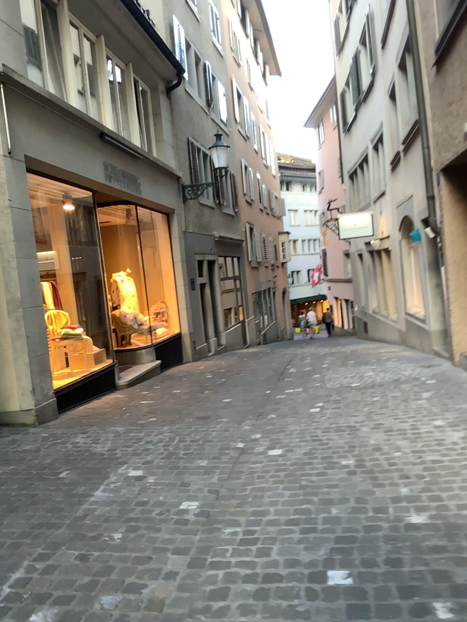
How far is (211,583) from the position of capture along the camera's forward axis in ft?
7.50

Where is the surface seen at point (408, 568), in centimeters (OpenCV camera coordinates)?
(75, 113, 221)

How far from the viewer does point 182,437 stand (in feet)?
15.1

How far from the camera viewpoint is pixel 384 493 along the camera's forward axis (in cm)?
300

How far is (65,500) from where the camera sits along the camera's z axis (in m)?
3.31

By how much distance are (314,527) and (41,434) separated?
312cm

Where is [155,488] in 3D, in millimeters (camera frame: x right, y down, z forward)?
(-508, 1221, 3422)

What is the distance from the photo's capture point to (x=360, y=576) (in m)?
2.20

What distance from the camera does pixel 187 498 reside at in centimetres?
324

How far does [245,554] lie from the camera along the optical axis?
249cm

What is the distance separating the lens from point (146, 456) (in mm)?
4098

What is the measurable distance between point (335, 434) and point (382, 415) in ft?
2.02

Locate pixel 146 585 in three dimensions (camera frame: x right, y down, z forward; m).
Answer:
(-0.39, 1.26, 2.31)

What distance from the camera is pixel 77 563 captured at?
2.53m
